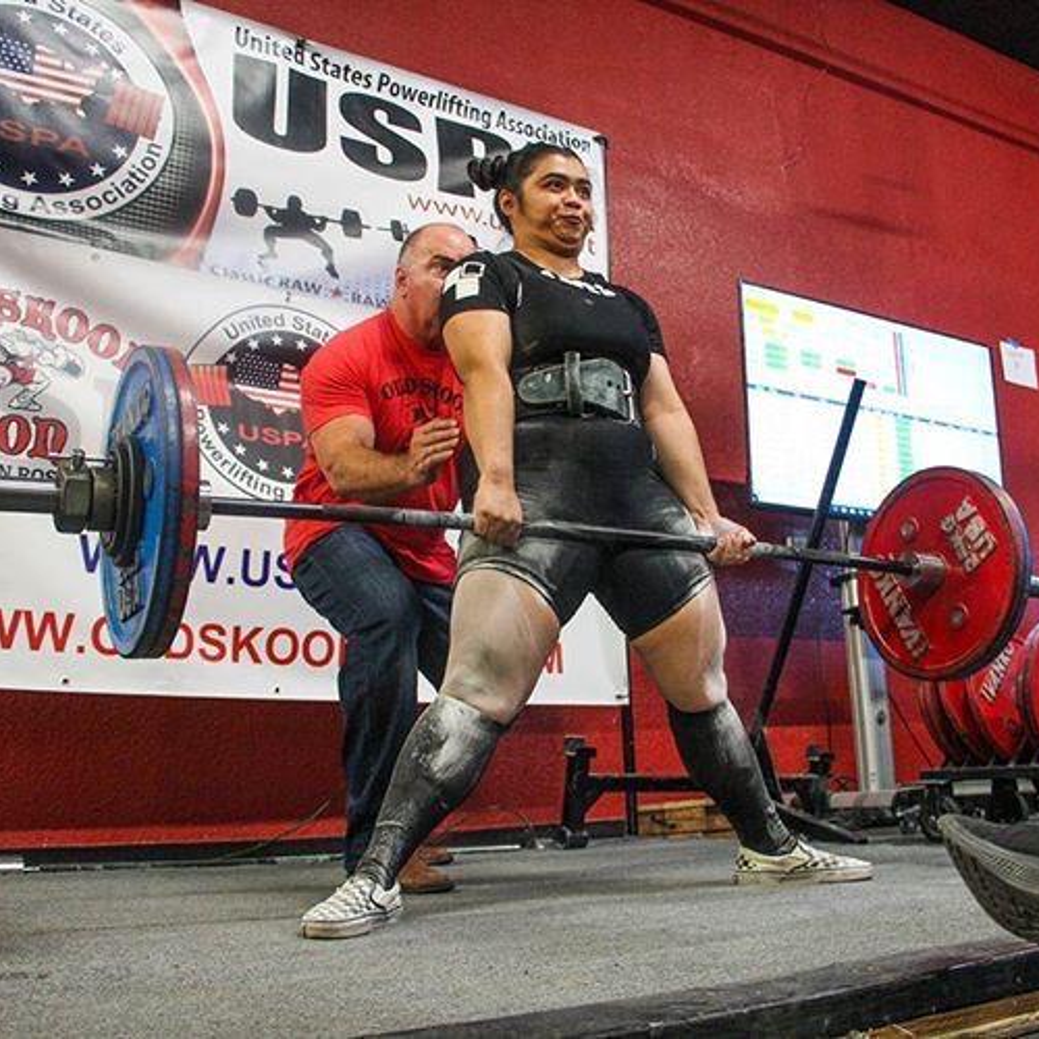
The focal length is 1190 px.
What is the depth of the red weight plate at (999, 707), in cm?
333.8
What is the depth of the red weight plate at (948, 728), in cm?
338.5
